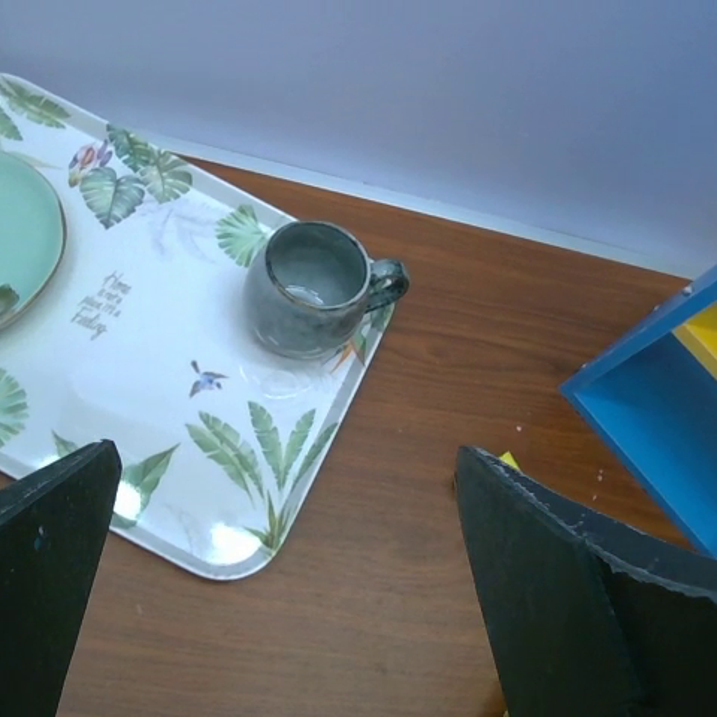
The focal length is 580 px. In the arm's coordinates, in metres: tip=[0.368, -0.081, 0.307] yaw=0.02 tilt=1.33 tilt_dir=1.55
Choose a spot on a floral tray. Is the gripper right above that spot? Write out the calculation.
Floral tray: pixel (133, 351)
Spot straight below the gripper: (217, 591)
Error right in the image ≈ -0.081 m
Error up in the image ≈ 0.174 m
Image right, in the arm's axes = (cos(yaw), sin(yaw)) = (cos(0.02), sin(0.02)) = (1.000, 0.020)
Image up, in the arm's axes = (-sin(yaw), cos(yaw)) = (-0.020, 1.000)
Move = error right * image right + error up * image up = -0.081 * (1.000, 0.020) + 0.174 * (-0.020, 1.000) = (-0.084, 0.172) m
Goal = tip + move = (0.368, -0.081) + (-0.084, 0.172) = (0.284, 0.091) m
Distance to move = sqrt((-0.084)^2 + 0.172^2) = 0.191 m
Lined up (within 0.02 m)? 0.191 >= 0.02, so no
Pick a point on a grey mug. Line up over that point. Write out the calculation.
Grey mug: pixel (312, 283)
Spot straight below the gripper: (217, 591)
Error right in the image ≈ 0.054 m
Error up in the image ≈ 0.228 m
Image right, in the arm's axes = (cos(yaw), sin(yaw)) = (cos(0.02), sin(0.02)) = (1.000, 0.020)
Image up, in the arm's axes = (-sin(yaw), cos(yaw)) = (-0.020, 1.000)
Move = error right * image right + error up * image up = 0.054 * (1.000, 0.020) + 0.228 * (-0.020, 1.000) = (0.049, 0.229) m
Goal = tip + move = (0.368, -0.081) + (0.049, 0.229) = (0.417, 0.148) m
Distance to move = sqrt(0.049^2 + 0.229^2) = 0.234 m
Lined up to begin with (within 0.02 m)? 0.234 >= 0.02, so no
